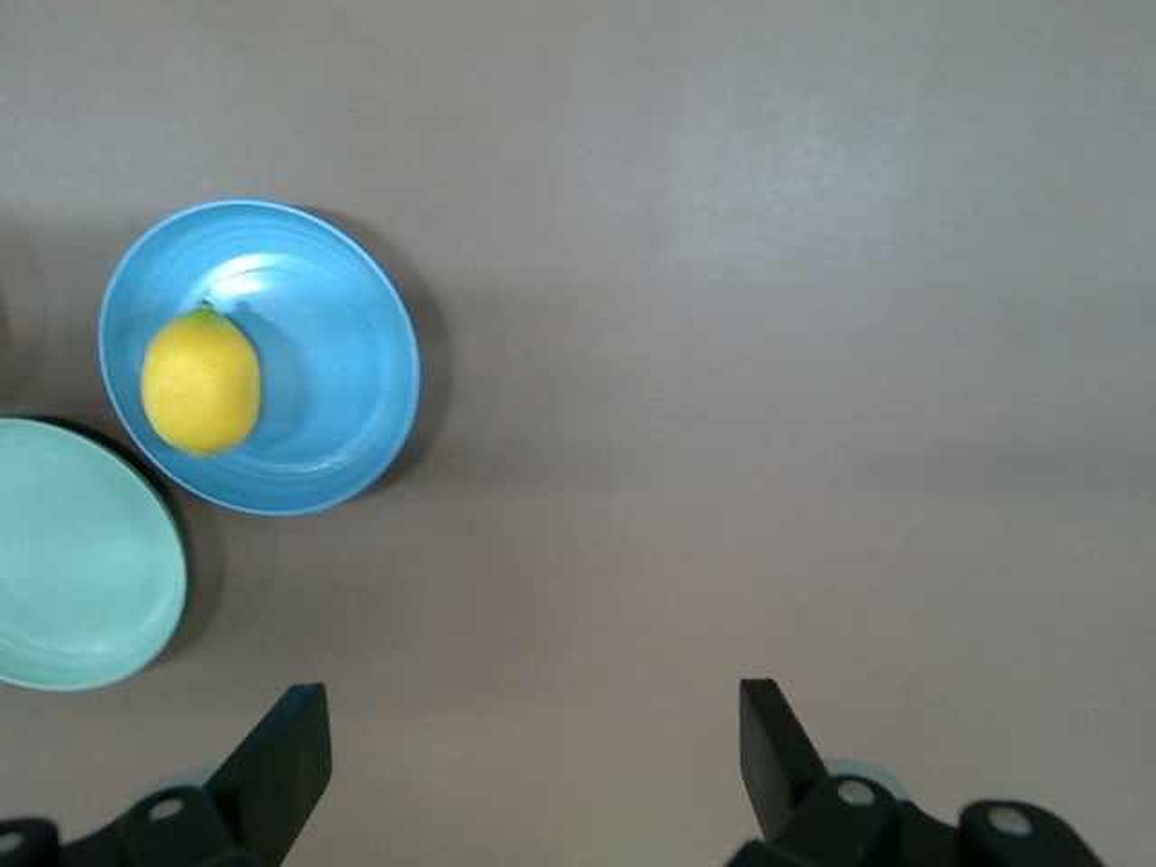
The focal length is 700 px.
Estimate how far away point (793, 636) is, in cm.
49.9
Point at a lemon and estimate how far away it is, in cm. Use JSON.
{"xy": [203, 369], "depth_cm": 39.5}
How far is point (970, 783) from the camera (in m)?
0.531
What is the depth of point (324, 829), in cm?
54.9
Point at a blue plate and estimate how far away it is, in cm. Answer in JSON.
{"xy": [315, 306], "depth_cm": 43.5}
